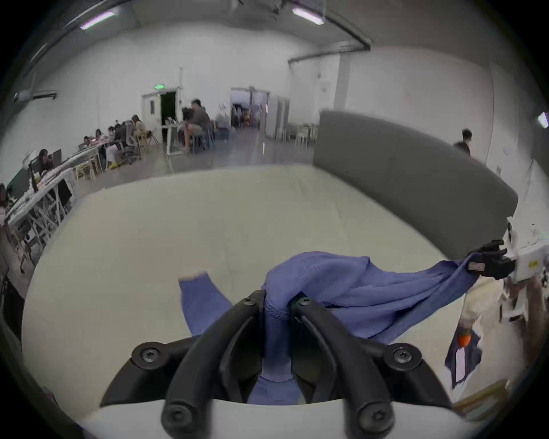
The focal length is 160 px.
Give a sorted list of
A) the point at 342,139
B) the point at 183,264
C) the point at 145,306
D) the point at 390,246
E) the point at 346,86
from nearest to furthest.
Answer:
the point at 145,306 → the point at 183,264 → the point at 390,246 → the point at 342,139 → the point at 346,86

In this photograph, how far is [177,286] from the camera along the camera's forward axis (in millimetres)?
352

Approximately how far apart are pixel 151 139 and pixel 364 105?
8545mm

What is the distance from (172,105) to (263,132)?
4102 mm

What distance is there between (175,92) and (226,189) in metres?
6.475

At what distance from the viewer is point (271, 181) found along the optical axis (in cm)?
96.7

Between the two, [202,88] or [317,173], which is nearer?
[317,173]

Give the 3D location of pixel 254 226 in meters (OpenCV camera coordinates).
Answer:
(-0.076, 0.022, 0.598)

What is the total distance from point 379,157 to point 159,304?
46.55 inches

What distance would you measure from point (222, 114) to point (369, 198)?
21.650 feet

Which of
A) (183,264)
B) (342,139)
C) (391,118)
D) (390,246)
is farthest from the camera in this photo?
(391,118)

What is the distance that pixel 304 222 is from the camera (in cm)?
65.0

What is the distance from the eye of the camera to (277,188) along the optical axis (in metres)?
0.894

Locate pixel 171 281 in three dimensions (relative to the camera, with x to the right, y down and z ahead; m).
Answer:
(-0.277, 0.163, 0.361)

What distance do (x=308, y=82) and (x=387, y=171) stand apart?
323.89 inches

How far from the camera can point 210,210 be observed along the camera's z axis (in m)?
0.650

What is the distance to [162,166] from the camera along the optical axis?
2.609 m

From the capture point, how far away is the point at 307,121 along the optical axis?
23.794ft

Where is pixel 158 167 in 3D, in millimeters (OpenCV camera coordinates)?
(-2263, -1019, 2549)

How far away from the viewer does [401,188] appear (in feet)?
2.348

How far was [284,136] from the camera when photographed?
19.978ft

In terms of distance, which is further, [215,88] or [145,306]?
[215,88]
